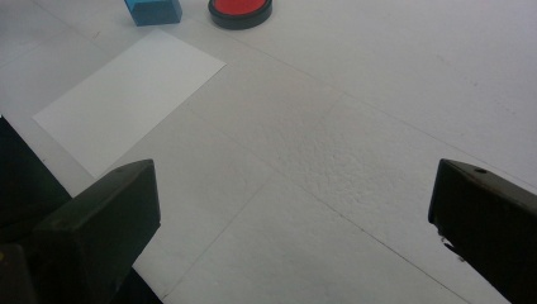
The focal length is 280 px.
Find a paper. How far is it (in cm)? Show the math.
Position in the image: (105, 114)
Opposite edges: (64, 147), (183, 42)
Apparent size = sqrt((183 - 64)^2 + (147 - 42)^2) = 159 px
True size: about 14.7 cm
Distance = focal length * true size / apparent size = 280 * 14.7 / 159 = 25.9 cm
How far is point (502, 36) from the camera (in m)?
0.251
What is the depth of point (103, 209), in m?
0.061
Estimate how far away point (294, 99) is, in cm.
23.2
